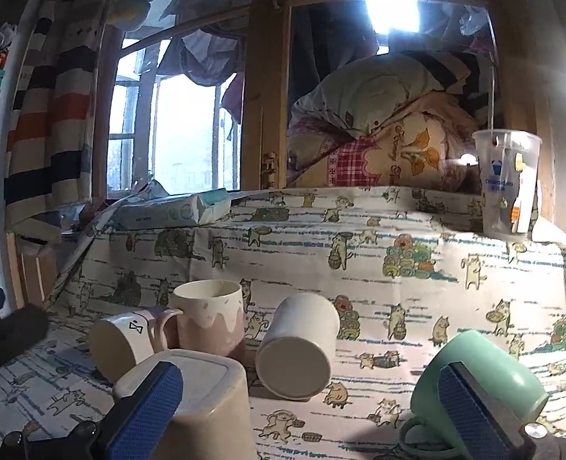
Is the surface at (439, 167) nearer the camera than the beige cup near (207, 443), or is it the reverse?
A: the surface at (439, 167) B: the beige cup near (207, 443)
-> B: the beige cup near (207, 443)
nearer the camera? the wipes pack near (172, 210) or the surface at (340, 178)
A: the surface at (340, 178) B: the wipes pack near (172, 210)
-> B: the wipes pack near (172, 210)
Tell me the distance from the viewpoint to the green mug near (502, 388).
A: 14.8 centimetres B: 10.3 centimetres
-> A: 14.8 centimetres
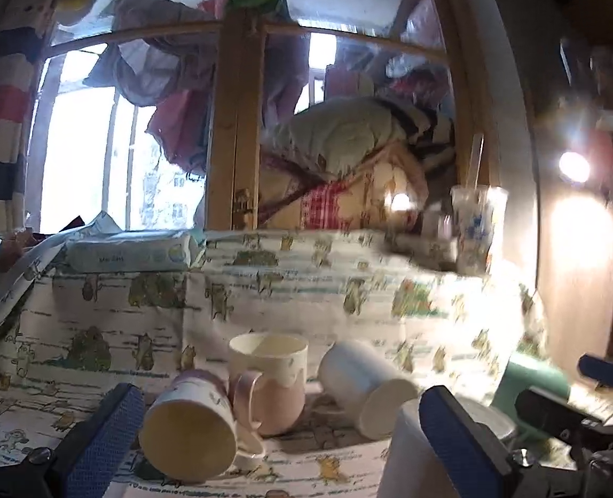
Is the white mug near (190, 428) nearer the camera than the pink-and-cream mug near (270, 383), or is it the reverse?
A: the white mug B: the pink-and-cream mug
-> A: the white mug
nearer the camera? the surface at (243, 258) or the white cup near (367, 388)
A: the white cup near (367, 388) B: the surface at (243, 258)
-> A: the white cup near (367, 388)
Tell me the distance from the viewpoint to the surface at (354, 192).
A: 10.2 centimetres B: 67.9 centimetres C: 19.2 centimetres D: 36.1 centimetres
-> B: 67.9 centimetres
